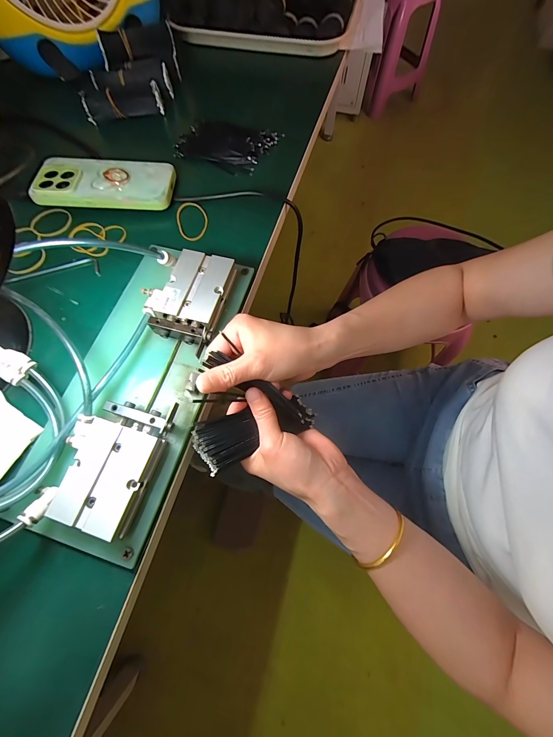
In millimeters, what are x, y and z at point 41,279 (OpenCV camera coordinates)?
(-255, -97, 312)

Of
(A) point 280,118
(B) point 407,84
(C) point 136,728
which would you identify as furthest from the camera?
(B) point 407,84

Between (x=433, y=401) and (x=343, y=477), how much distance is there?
0.864 feet

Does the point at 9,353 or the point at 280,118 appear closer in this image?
the point at 9,353

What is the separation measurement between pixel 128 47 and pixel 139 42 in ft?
0.055

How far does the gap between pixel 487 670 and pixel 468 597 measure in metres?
0.042

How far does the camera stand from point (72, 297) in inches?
11.99

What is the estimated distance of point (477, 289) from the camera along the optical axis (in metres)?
0.283

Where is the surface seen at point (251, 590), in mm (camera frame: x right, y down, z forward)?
(-71, 640, 828)

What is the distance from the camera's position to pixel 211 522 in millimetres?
866

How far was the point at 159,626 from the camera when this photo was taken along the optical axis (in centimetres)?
77.7

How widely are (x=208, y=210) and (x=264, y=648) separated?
1065mm

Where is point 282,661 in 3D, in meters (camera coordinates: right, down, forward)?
(0.017, 0.799, 0.786)

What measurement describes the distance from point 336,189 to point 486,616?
1.557 meters

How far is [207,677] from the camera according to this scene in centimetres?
77.5

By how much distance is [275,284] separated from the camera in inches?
25.95

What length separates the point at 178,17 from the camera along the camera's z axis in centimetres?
45.6

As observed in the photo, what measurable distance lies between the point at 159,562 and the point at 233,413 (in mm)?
779

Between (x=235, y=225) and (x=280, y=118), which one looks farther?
(x=280, y=118)

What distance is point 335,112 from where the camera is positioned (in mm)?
1511

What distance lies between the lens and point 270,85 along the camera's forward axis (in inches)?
20.79

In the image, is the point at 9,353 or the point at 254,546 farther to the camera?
the point at 254,546

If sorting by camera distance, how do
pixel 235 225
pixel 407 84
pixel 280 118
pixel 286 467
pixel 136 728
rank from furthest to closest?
1. pixel 407 84
2. pixel 136 728
3. pixel 280 118
4. pixel 235 225
5. pixel 286 467
